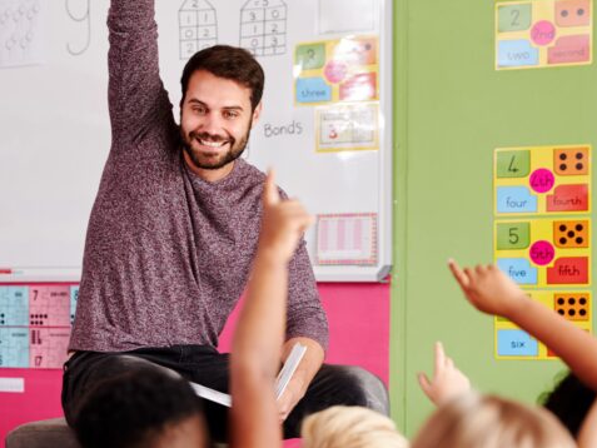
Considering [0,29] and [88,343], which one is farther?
[0,29]

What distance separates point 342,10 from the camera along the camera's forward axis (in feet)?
8.97

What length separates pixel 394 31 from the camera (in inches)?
107

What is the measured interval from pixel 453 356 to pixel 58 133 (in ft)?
4.73

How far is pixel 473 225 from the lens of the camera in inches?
104

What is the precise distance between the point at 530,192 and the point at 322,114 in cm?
63

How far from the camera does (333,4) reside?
274cm

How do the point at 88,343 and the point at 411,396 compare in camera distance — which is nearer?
the point at 88,343

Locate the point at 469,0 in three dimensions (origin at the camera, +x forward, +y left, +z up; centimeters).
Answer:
(269, -49, 64)

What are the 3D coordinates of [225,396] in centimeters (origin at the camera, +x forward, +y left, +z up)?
(194, 15, -36)

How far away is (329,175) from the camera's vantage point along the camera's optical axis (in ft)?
8.97

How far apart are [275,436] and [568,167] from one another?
5.58 ft

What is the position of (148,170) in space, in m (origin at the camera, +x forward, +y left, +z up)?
(2.10, 0.34, 0.12)

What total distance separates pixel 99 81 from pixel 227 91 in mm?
981

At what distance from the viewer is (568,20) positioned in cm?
260

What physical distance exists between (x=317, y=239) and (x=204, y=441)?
1698 millimetres

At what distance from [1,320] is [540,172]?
1798 mm

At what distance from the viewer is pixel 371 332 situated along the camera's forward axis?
272 centimetres

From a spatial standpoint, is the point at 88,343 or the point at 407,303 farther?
the point at 407,303

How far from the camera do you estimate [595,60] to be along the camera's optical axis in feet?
8.44

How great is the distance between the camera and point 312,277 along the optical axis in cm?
228
